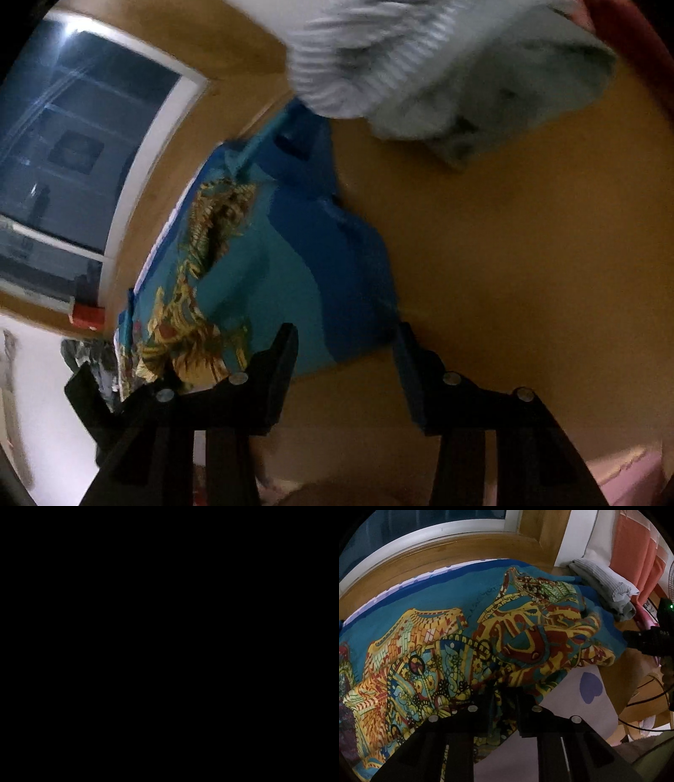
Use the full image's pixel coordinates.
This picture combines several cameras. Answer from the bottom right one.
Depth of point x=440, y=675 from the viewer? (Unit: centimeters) ~11.5 centimeters.
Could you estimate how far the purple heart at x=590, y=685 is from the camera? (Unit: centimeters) ~14.0 centimeters.
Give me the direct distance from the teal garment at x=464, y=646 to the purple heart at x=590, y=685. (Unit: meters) ~0.162 meters.
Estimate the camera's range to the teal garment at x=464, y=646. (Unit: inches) ~5.0 inches.
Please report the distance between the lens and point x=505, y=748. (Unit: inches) ~3.9 inches.
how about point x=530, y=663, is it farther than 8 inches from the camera No.
